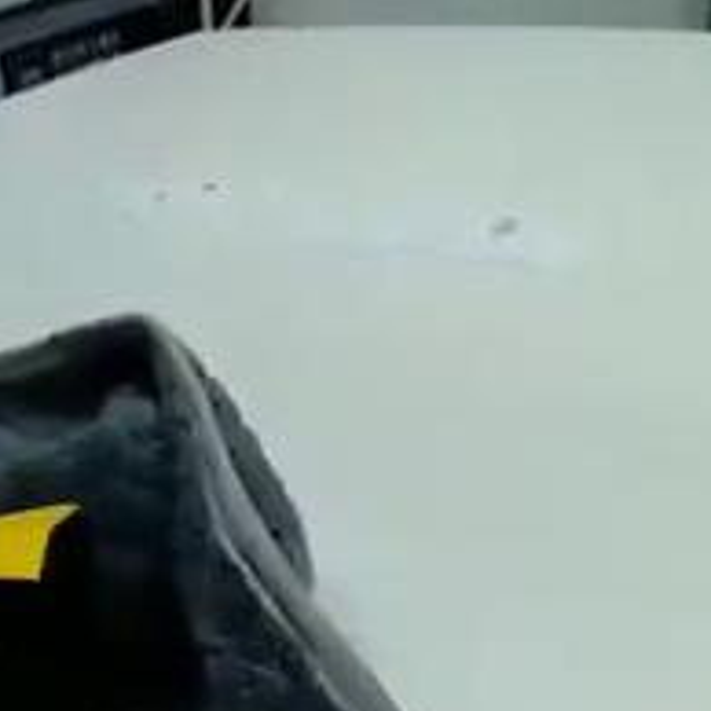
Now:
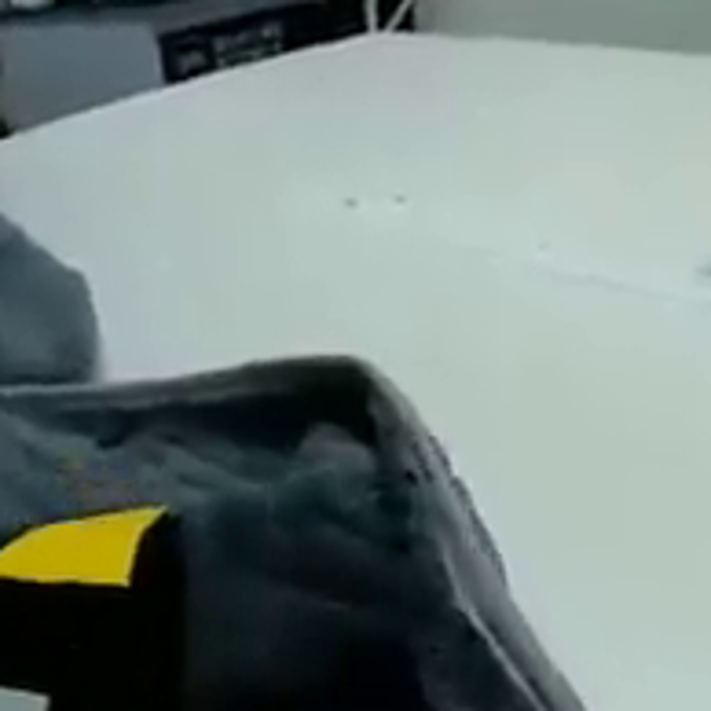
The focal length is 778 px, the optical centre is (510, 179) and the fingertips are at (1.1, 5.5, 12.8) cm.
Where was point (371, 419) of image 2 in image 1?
[155, 373]
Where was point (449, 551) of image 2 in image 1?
[210, 487]
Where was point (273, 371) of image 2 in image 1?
[72, 340]
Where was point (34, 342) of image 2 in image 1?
out of view
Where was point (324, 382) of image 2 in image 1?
[116, 344]
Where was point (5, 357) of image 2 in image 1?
out of view
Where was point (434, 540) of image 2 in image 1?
[198, 479]
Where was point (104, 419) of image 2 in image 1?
out of view
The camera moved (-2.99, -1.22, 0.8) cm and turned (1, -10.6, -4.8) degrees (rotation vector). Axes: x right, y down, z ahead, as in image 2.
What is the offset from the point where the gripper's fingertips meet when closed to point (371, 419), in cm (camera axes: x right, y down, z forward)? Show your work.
Same point in image 1: (155, 373)
Lens distortion: too large to triangulate
Depth ≈ 18.4 cm
Right of the camera ≈ -3.4 cm
Down from the camera ≈ 5.9 cm
Offset = (right, down, depth) - fingertips = (-3.4, 5.9, 18.4) - (1.1, 5.5, 12.8) = (-4.5, 0.4, 5.6) cm
Would closing now pinch that exact spot? no
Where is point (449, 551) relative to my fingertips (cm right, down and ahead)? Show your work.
Same point in image 1: (210, 487)
Lens distortion: too large to triangulate
Depth ≈ 13.6 cm
Right of the camera ≈ -1.2 cm
Down from the camera ≈ 7.1 cm
Offset = (right, down, depth) - fingertips = (-1.2, 7.1, 13.6) - (1.1, 5.5, 12.8) = (-2.3, 1.6, 0.8) cm
Would closing now pinch that exact spot? maybe
